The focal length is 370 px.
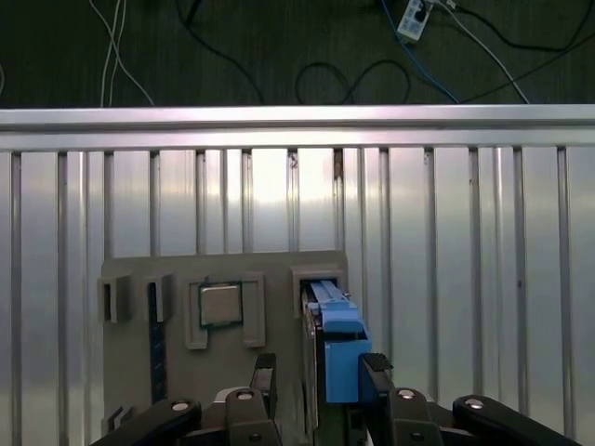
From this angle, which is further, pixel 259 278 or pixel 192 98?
pixel 192 98

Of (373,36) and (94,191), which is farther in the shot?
(373,36)

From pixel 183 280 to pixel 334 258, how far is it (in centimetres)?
12.7

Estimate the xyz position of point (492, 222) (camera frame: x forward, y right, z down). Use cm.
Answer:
(32.5, 17.5, -0.4)

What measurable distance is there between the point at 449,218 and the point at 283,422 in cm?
22.6

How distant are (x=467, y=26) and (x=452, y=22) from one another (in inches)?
2.04

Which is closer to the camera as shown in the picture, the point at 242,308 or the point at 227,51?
the point at 242,308

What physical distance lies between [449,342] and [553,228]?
5.44 inches

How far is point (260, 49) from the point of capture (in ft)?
3.839

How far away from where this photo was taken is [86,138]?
12.57 inches

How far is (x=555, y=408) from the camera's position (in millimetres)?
321

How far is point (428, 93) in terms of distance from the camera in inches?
46.43

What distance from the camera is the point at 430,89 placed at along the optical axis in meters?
1.180

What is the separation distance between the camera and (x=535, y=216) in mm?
326

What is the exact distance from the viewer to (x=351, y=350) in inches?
6.28

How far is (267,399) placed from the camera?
11.6 centimetres

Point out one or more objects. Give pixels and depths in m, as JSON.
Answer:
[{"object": "disk", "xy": [337, 339], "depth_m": 0.162}]

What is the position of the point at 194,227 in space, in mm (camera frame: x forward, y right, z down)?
(320, -87, 0)
